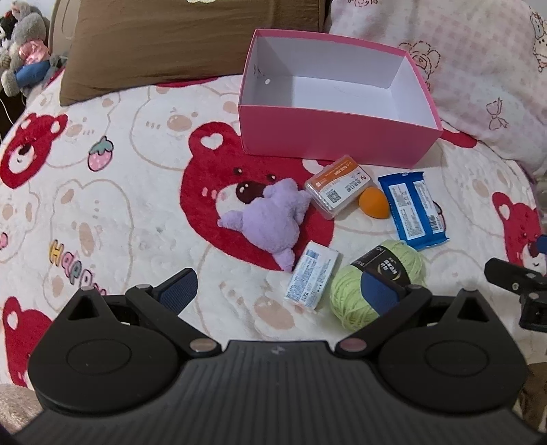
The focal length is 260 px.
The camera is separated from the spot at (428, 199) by 338 millimetres.
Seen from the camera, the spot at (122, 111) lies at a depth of 414 millimetres.
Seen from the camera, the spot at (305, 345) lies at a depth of 61 millimetres.
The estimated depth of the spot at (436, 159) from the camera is 389 millimetres.
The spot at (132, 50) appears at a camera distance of 377 millimetres.
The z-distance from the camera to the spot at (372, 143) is 333 millimetres.
